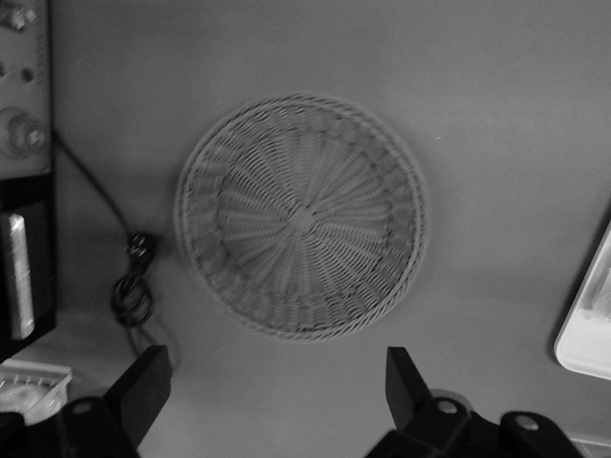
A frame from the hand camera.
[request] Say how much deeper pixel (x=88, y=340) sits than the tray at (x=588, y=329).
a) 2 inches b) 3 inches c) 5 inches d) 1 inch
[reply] b
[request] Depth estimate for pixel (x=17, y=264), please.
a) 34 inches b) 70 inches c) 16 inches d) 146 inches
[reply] c
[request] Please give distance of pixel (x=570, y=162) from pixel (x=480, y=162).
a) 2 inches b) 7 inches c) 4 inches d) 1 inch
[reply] c
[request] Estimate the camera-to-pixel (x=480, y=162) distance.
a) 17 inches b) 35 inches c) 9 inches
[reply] a
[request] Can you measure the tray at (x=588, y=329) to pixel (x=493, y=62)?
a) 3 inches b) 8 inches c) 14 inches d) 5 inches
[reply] c
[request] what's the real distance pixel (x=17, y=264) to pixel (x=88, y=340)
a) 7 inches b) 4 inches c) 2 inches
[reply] a
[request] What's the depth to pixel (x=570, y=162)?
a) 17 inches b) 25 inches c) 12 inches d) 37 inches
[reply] a
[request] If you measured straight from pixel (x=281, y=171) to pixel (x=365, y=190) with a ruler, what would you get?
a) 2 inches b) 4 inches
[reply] b
